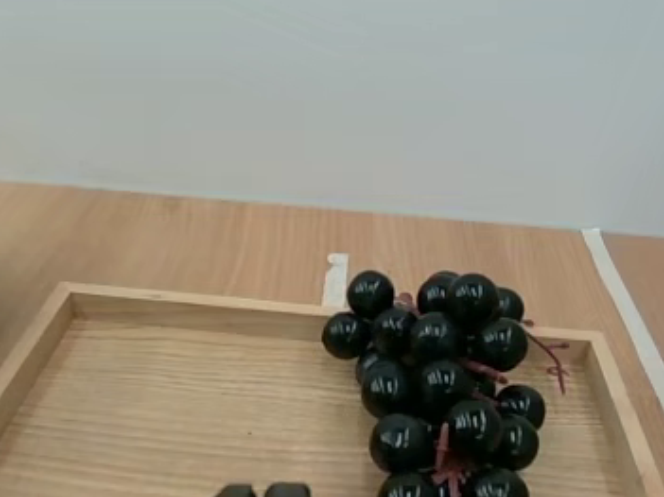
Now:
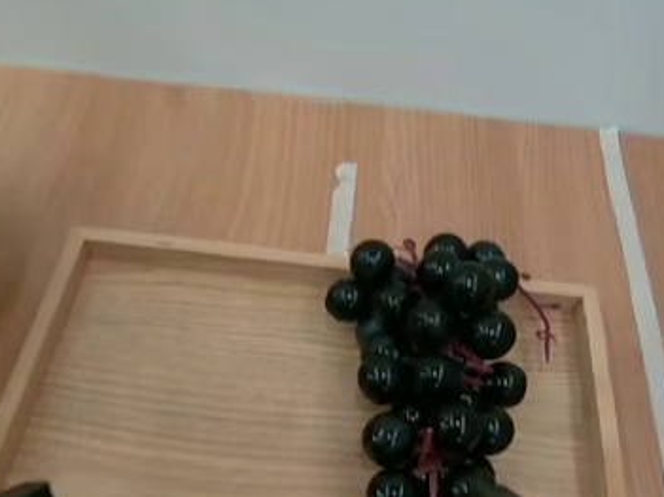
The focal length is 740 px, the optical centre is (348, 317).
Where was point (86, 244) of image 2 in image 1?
[72, 298]
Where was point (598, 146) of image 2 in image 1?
[583, 242]
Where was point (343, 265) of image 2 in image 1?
[339, 314]
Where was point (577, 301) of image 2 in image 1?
[586, 345]
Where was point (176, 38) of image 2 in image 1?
[174, 149]
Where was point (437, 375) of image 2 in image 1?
[449, 380]
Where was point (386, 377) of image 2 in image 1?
[393, 386]
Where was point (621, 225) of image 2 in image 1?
[617, 300]
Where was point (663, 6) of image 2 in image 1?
[626, 102]
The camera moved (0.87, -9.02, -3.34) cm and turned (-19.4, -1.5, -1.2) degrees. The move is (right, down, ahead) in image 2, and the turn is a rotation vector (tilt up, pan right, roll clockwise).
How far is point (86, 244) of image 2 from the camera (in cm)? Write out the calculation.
Match in image 1: (72, 298)
Lens distortion: small
Without the rotation = (72, 298) rotated by (19.4, 1.5, 1.2) degrees = (79, 30)
Disparity in y = 30 - 244 = -214 px
Pixels from centre = 30 - 317 = -287 px
Depth = (focal length × move down - pixels from centre × move ahead) / disparity = (740 × (-9.02) - (-287) × (-3.34)) / (-214) = (-6674.8 - 958.58) / (-214) = -7633.38 / (-214) = 35.7 cm
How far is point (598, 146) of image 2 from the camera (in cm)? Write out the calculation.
Match in image 1: (583, 242)
Lens distortion: small
Without the rotation = (583, 242) rotated by (19.4, 1.5, 1.2) degrees = (634, -27)
Disparity in y = -27 - 146 = -173 px
Pixels from centre = -27 - 317 = -344 px
Depth = (focal length × move down - pixels from centre × move ahead) / disparity = (740 × (-9.02) - (-344) × (-3.34)) / (-173) = (-6674.8 - 1148.96) / (-173) = -7823.76 / (-173) = 45.2 cm
